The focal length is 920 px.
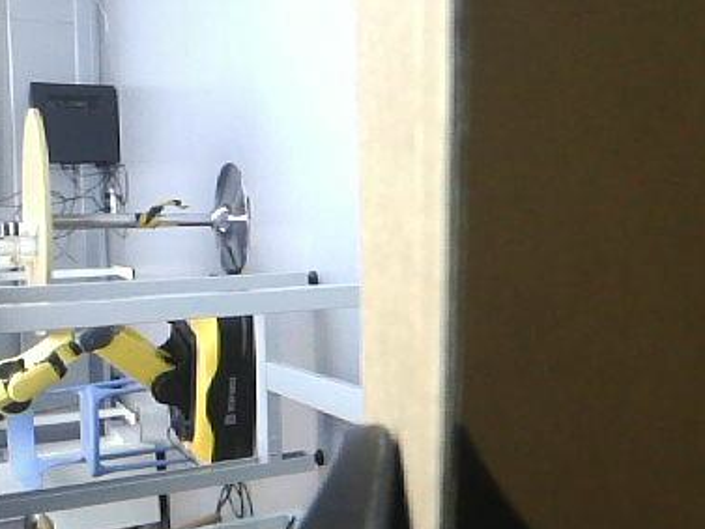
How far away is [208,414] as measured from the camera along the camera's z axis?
7.860ft

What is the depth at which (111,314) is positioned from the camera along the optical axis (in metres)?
1.260

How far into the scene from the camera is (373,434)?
0.369 ft

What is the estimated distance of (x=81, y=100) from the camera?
4226 mm

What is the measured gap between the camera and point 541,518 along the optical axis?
0.167 m

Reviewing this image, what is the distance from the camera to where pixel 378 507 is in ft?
0.310

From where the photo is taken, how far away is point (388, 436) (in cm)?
11.1

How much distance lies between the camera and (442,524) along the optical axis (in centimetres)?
8.8
